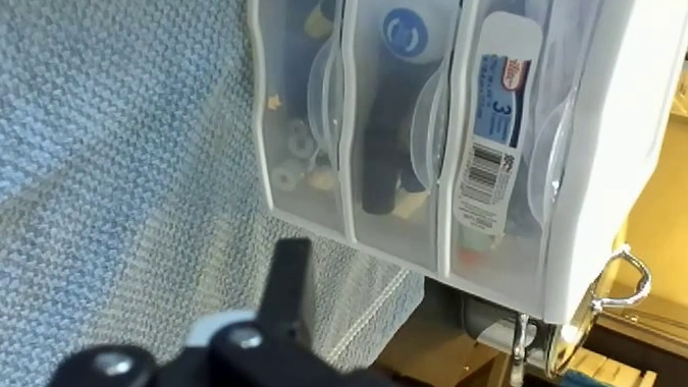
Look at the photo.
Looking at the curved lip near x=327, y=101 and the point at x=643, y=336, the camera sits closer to the curved lip near x=327, y=101.
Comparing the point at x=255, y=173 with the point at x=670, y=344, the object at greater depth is the point at x=670, y=344.
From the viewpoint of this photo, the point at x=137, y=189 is 12.5 in away.
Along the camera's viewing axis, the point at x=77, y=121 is 11.1 in out.
